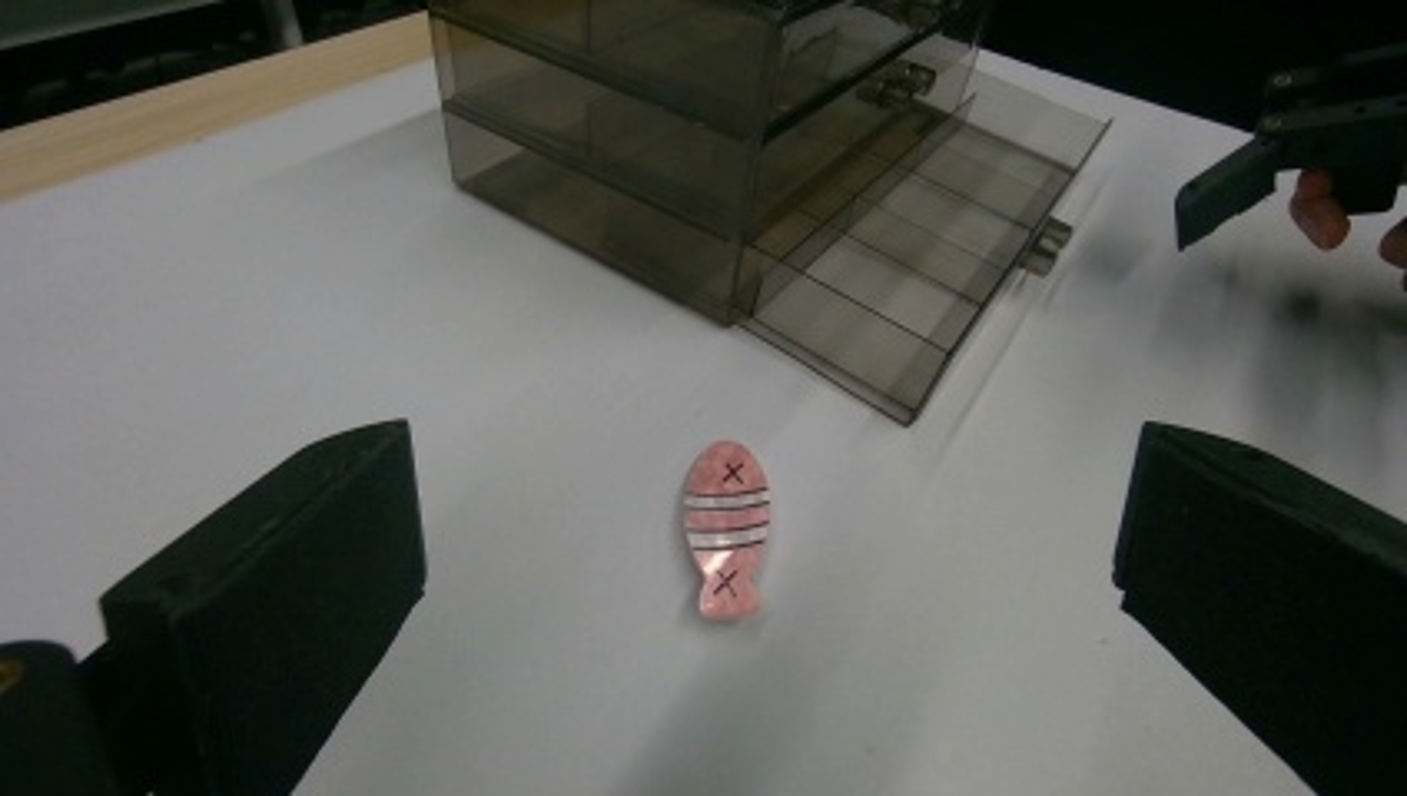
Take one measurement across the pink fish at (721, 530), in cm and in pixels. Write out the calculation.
Actual span ≈ 2.2 cm
Edges: (685, 530), (768, 530)
Apparent span = 768 − 685 = 83 px
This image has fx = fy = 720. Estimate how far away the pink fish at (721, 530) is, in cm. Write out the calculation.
Distance = focal length × actual span ÷ apparent span = 720 × 2.2 ÷ 83 = 19.1 cm
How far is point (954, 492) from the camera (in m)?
0.214
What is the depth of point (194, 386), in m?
0.205
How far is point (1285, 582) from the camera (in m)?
0.068
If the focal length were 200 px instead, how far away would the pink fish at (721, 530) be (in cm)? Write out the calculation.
Distance = focal length × actual span ÷ apparent span = 200 × 2.2 ÷ 83 = 5.3 cm
